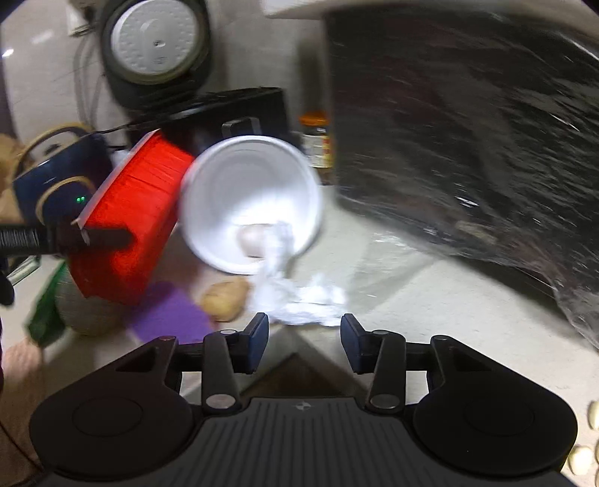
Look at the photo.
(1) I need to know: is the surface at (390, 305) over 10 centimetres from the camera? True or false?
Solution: True.
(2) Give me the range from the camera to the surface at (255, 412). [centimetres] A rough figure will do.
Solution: 5 centimetres.
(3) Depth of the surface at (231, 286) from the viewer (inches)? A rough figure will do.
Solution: 10 inches.
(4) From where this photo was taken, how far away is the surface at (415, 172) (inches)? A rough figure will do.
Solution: 10 inches.
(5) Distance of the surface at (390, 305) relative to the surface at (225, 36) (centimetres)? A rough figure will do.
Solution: 69 centimetres.
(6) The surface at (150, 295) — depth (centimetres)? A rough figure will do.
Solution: 25 centimetres.
